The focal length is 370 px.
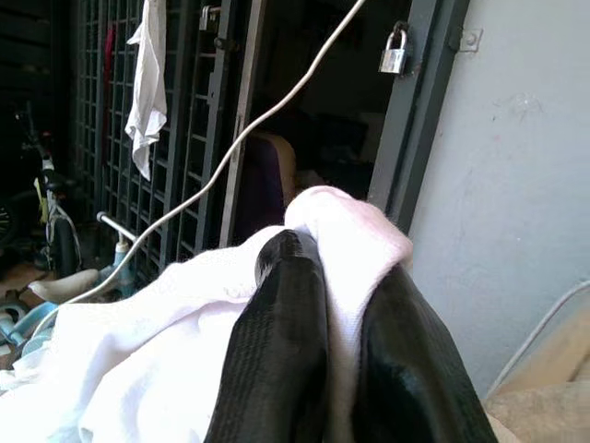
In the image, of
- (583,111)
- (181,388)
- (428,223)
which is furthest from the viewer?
(428,223)

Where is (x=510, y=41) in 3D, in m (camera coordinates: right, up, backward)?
(0.340, 0.277, -0.587)

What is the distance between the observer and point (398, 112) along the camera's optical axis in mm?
687

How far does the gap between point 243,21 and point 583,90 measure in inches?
36.52

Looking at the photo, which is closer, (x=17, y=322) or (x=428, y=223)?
(x=428, y=223)

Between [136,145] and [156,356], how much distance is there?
1.414 m

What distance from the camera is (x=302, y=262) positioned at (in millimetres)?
69

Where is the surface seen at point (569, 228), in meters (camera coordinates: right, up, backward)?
(0.418, -0.019, -0.564)

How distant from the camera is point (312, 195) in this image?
93 millimetres

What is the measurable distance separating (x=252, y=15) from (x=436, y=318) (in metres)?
1.205

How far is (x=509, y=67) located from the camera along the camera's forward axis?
1.967ft

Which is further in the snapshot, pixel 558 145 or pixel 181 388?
pixel 558 145

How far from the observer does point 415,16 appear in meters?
0.643

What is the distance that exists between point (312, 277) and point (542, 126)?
0.658 metres

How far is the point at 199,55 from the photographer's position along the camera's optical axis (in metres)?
1.178

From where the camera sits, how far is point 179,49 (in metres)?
1.171

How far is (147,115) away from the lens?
1.226m

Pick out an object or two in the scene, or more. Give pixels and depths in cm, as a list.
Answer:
- padlocked door [395,55]: 65.1 cm
